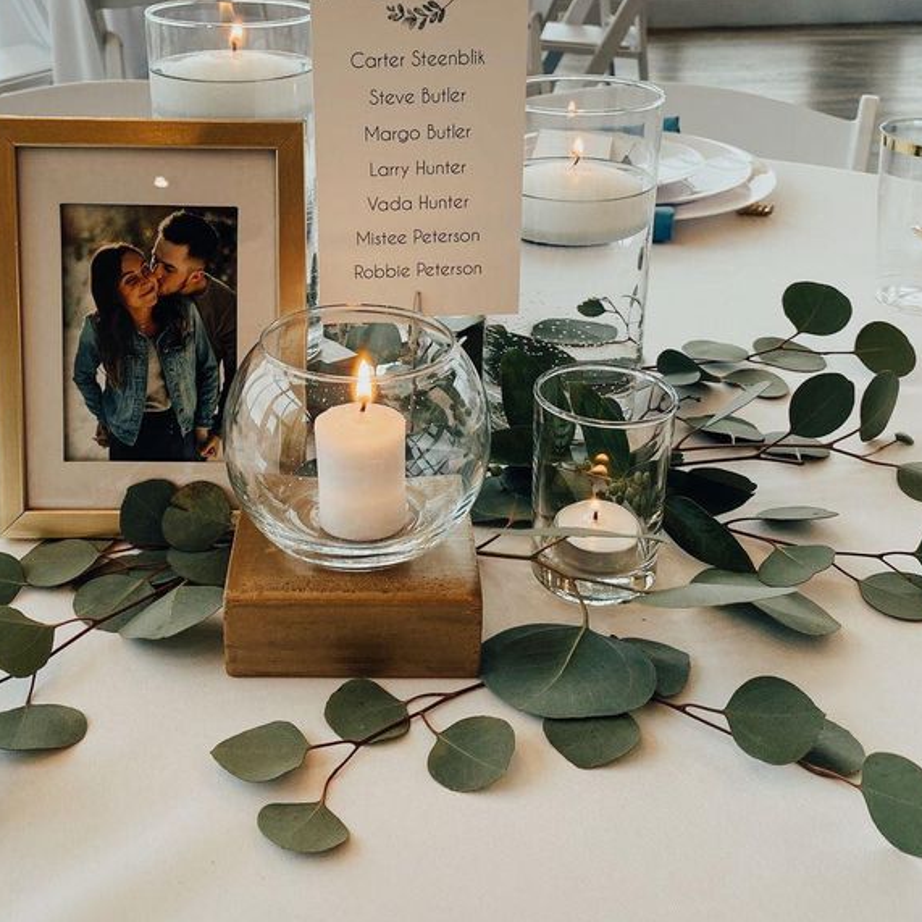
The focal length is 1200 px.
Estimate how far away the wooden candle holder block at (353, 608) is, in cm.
52.5
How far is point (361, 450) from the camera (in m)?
0.519
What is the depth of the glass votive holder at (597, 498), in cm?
59.0
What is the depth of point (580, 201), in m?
0.714
